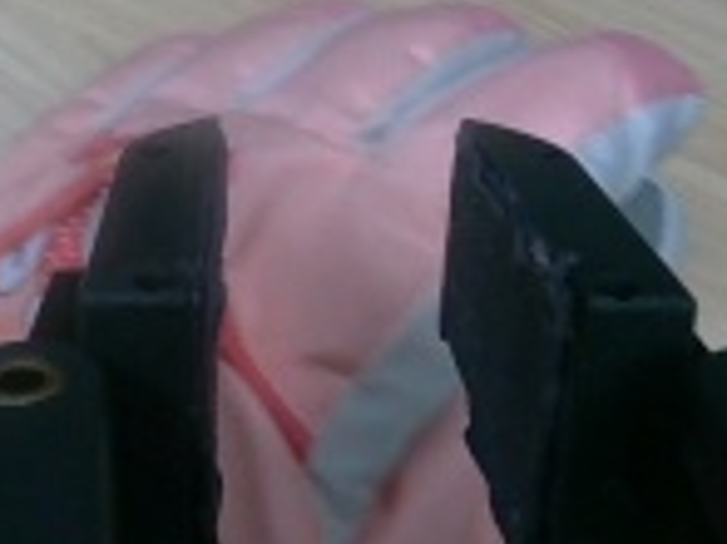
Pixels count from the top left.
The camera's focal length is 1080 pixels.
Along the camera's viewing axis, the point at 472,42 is 17.9 centimetres out.
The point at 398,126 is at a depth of 16.6 centimetres.
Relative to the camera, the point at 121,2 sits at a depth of 27.1 centimetres.
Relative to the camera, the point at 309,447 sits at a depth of 12.6 centimetres.
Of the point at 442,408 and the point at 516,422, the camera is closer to the point at 516,422.
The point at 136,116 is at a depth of 17.3 centimetres.
